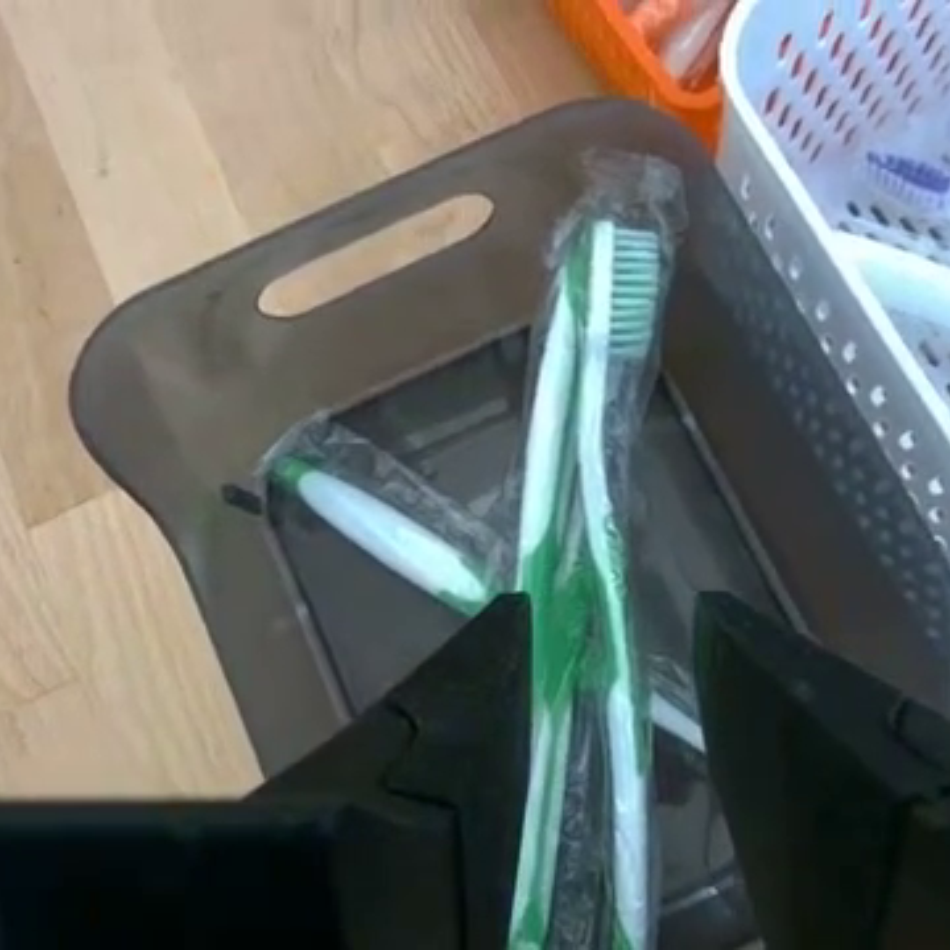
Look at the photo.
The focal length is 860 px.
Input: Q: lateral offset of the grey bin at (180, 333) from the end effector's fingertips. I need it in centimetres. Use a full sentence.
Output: For the fingers to line up with the grey bin at (180, 333), the hand should shift 8.4cm left.
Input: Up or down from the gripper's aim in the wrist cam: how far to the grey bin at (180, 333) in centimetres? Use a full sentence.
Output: The TCP, moving up or down in the tool frame to center on the grey bin at (180, 333), needs to go 2.1cm up.
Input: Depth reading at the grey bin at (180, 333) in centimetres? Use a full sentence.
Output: Measured from the camera, the grey bin at (180, 333) is 18.0cm away.
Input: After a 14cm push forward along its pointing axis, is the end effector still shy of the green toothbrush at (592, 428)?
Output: no
